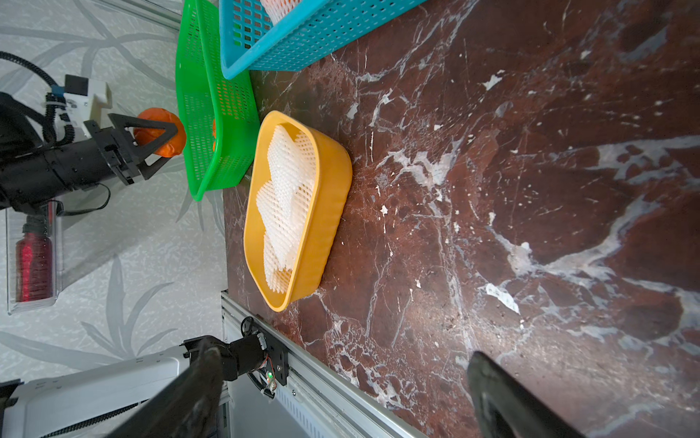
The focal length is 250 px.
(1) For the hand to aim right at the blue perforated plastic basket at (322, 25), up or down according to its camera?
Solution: up
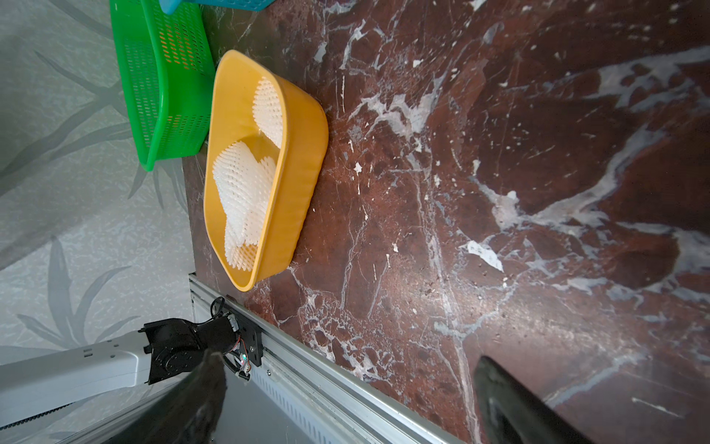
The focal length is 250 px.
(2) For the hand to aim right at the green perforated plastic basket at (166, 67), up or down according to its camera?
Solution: up
